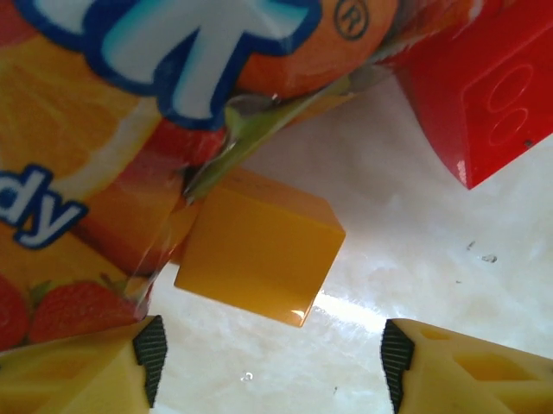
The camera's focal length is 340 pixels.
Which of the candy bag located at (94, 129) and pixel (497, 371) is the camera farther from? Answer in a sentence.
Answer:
I'd go with pixel (497, 371).
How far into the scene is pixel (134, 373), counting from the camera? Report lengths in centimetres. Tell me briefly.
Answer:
Approximately 7.8 cm.
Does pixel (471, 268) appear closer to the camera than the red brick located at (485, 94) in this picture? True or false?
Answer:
false
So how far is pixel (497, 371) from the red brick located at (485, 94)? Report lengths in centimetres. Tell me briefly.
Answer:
Roughly 6.3 cm in a straight line.
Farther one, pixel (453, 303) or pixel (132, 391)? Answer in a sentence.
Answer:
Pixel (453, 303) is further.
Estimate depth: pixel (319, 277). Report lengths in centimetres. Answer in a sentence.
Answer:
It's roughly 9.3 cm from the lens.
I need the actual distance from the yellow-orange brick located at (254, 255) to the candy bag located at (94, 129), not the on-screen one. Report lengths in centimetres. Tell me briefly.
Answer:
Estimated: 5.2 cm.
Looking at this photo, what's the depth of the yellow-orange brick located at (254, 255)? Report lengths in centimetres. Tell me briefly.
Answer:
9.0 cm.
